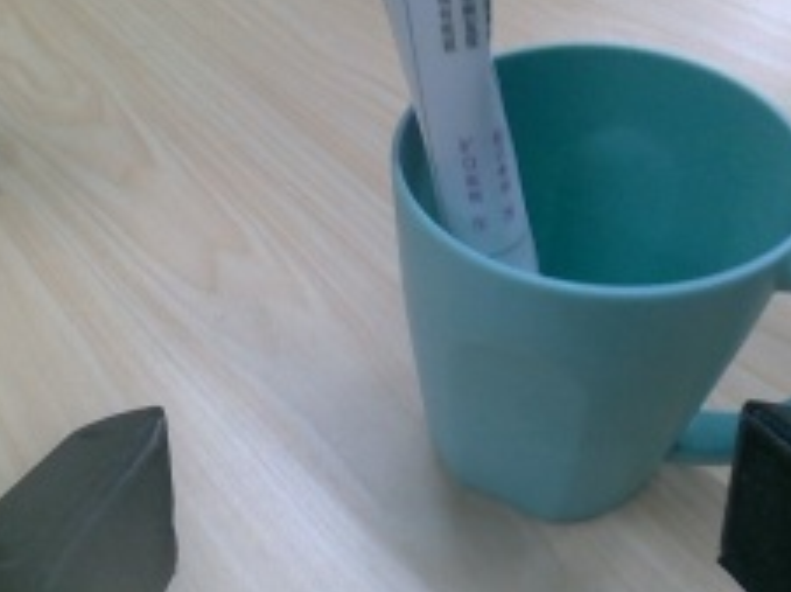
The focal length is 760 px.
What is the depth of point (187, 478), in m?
0.235
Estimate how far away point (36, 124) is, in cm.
35.8
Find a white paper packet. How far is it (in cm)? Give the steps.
Position in the image: (460, 117)
Edge pixels: (422, 134), (504, 119)
Apparent size = √((504 − 422)² + (134 − 119)²) = 83 px
Real size ≈ 1.6 cm
Depth = focal length × real size / apparent size = 760 × 1.6 / 83 = 14.7 cm
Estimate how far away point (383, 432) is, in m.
0.240
